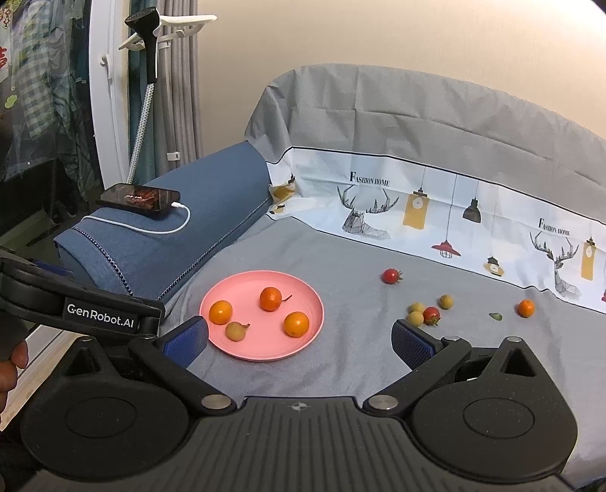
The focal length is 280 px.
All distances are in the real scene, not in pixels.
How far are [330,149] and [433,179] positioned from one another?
30.1 cm

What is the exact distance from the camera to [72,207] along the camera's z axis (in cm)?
159.6

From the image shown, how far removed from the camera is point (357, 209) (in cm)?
77.7

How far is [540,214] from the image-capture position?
2.007 ft

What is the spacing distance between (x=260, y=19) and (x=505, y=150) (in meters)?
0.95

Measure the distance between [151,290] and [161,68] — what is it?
73.8 centimetres

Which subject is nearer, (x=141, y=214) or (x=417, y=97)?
(x=141, y=214)

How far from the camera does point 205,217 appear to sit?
1.728ft

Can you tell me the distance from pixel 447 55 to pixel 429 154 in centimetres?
36.6

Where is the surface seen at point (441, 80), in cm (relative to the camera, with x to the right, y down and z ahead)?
(39.8, -49.0, 62.1)

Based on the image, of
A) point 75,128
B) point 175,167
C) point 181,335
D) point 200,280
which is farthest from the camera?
point 75,128

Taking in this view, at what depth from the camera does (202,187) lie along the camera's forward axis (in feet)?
1.80

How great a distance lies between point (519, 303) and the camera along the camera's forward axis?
478 millimetres

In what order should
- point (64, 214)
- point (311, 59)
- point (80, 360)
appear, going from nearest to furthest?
point (80, 360), point (311, 59), point (64, 214)

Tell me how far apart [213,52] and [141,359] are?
1245 mm

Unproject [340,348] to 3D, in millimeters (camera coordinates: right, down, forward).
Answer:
(60, 145, 415)

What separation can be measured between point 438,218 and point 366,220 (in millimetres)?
209

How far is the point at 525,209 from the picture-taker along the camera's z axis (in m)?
0.63

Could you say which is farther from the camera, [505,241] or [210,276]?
[505,241]

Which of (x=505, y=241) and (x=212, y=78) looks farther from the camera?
(x=212, y=78)

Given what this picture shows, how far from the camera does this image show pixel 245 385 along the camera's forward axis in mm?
352

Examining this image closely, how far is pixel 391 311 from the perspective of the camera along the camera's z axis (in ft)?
1.60

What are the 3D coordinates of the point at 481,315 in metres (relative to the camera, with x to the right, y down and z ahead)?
(0.355, 0.122, 0.469)
